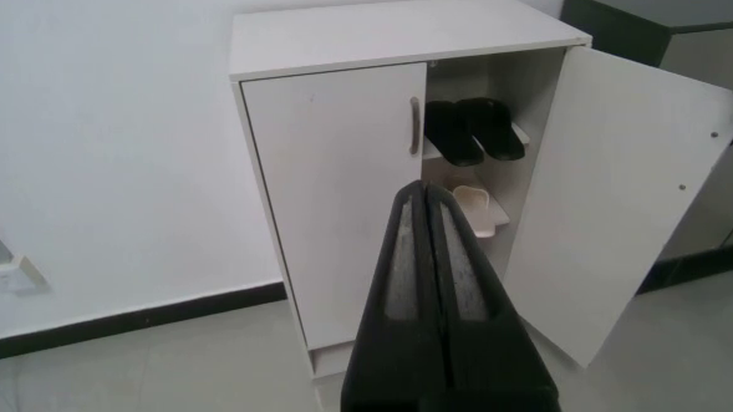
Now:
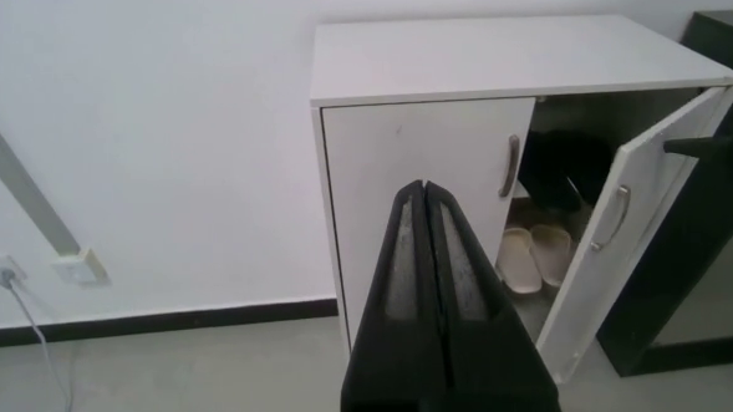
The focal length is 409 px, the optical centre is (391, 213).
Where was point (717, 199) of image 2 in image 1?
hidden
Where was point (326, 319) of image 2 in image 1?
[276, 303]
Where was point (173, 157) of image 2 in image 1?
[105, 153]
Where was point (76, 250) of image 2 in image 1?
[8, 258]
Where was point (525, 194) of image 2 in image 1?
[438, 154]
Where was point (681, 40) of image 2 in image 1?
[557, 15]
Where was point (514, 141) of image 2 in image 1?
[415, 102]
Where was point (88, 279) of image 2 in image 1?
[26, 286]
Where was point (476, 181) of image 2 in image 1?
[388, 141]
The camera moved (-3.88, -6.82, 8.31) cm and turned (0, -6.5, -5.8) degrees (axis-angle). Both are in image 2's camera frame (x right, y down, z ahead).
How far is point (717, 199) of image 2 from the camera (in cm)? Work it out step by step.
In image 1: hidden, so can't triangulate
Estimated depth ≈ 76.5 cm
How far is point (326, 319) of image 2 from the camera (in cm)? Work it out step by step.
In image 1: (276, 303)
Lens distortion: small
Corrected for the turn = (276, 303) rotated by (0, 6.5, 5.8) degrees = (316, 291)
Shift in y = 291 − 319 = -28 px
Pixels from centre = 291 − 213 = 78 px
Depth = (focal length × move down − pixels from centre × move ahead) / shift = (409 × (-6.82) − 78 × 8.31) / (-28) = (-2789.38 − 648.18) / (-28) = -3437.56 / (-28) = 122.8 cm
